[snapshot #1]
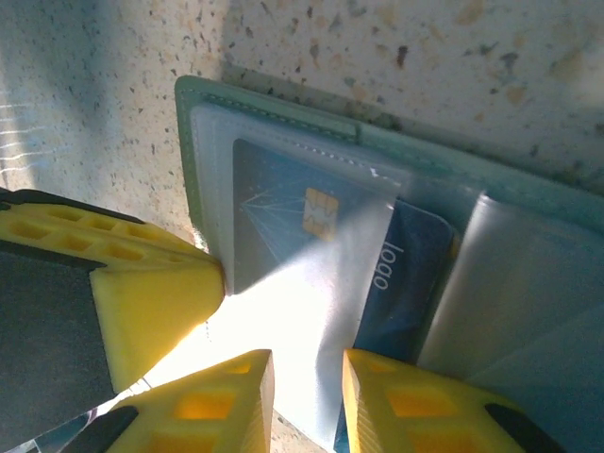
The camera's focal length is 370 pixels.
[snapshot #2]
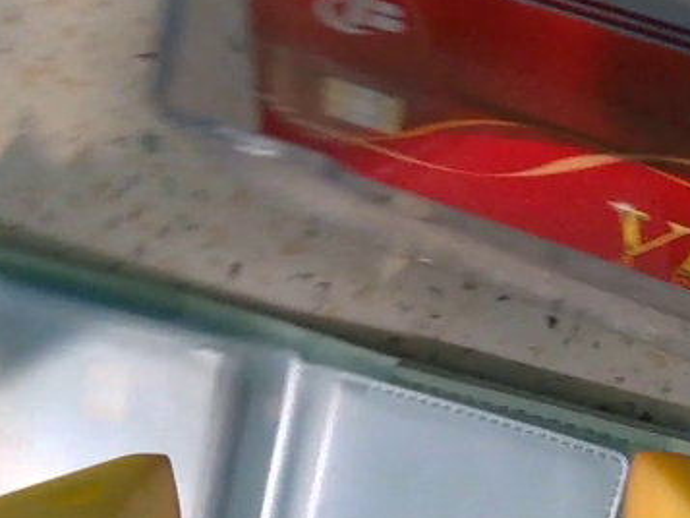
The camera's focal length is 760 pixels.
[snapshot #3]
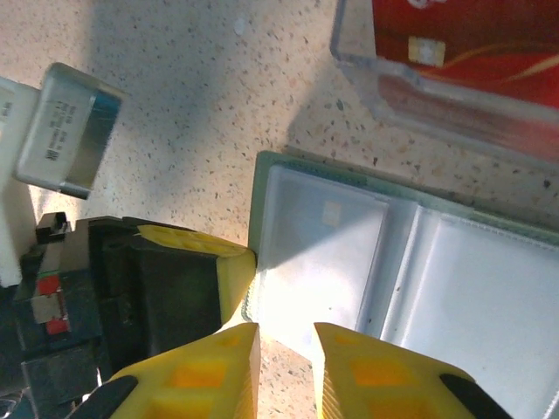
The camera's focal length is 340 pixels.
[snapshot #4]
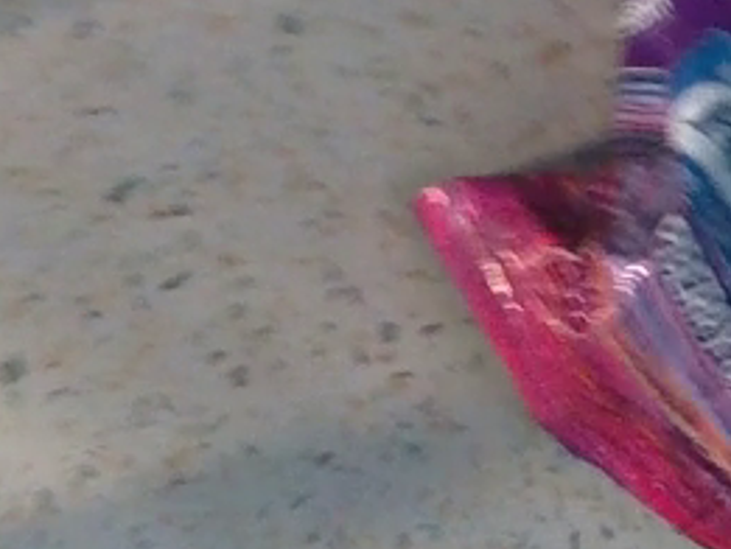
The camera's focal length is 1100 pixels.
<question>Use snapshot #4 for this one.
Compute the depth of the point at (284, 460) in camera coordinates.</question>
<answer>I'd say 0.176m.</answer>
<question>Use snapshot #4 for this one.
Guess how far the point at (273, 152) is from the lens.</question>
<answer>Roughly 0.169m from the viewpoint.</answer>
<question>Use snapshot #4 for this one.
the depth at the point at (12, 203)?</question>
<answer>Roughly 0.158m from the viewpoint.</answer>
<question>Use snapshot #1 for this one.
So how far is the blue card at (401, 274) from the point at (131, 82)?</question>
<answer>~0.118m</answer>
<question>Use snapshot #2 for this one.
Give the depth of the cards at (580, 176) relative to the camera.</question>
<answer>I'd say 0.098m.</answer>
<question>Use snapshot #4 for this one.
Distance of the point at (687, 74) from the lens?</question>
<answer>0.150m or so.</answer>
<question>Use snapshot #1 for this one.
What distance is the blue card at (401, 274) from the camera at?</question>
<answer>0.072m from the camera.</answer>
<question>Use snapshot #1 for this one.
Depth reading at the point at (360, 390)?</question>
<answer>Looks like 0.070m.</answer>
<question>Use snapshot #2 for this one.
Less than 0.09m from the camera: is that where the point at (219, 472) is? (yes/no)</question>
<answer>No.</answer>
